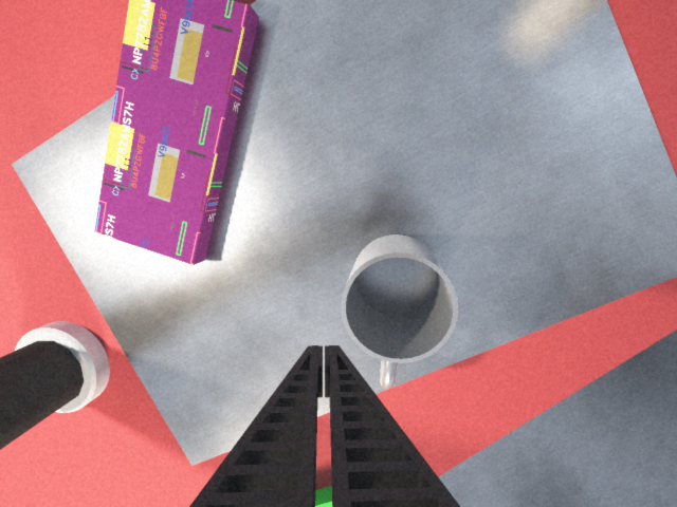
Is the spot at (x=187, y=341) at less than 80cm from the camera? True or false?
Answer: true
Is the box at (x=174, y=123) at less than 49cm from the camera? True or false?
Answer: true
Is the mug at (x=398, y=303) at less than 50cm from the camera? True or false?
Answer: true
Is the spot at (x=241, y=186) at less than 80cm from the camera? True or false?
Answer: true
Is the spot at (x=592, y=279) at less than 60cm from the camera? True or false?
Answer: true
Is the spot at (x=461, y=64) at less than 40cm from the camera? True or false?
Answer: true
